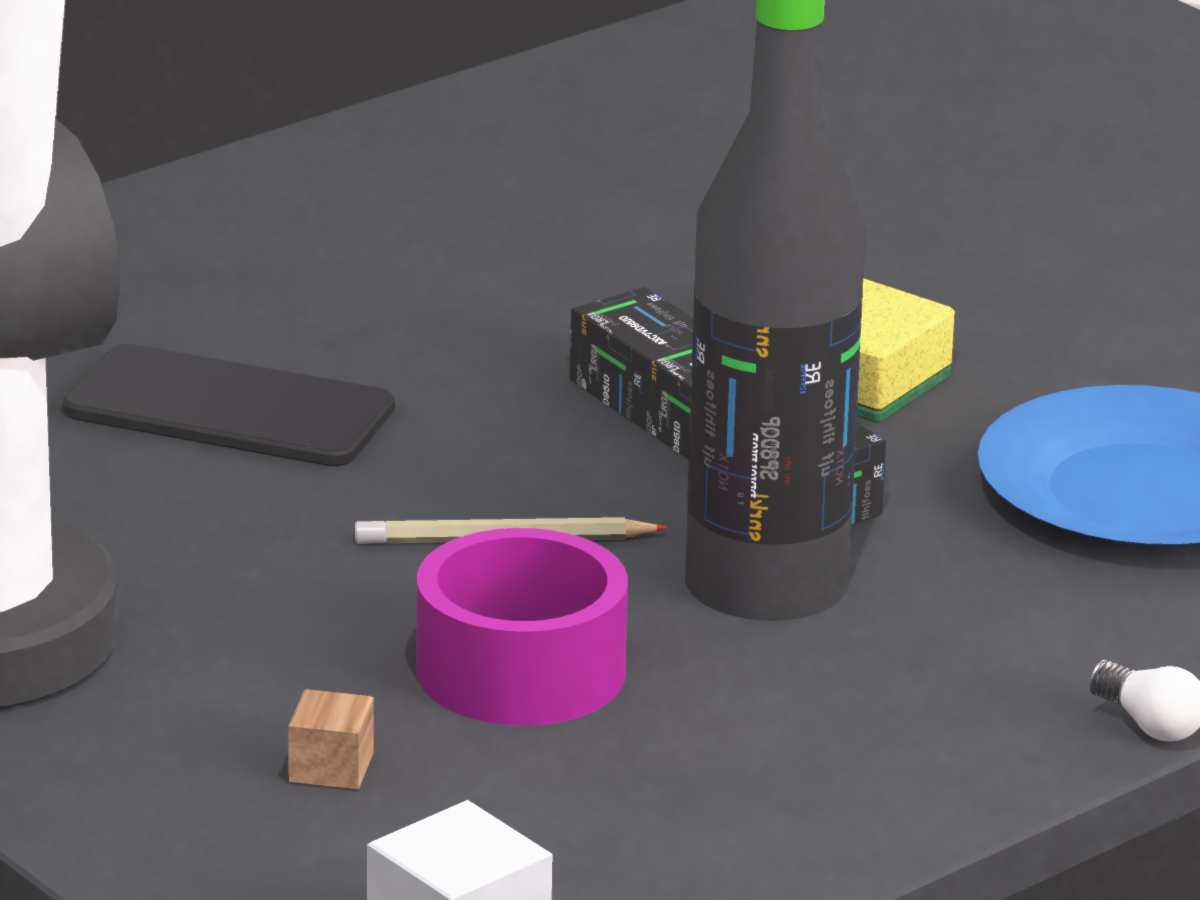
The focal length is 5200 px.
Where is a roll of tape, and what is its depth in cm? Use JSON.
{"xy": [521, 626], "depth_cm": 227.5}
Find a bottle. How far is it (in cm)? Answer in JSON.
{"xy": [776, 345], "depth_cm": 231.4}
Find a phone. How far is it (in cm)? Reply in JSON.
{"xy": [230, 404], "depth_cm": 254.1}
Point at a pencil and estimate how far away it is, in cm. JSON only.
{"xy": [467, 527], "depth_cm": 243.4}
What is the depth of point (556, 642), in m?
2.277
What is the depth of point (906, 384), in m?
2.565
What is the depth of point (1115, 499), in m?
2.482
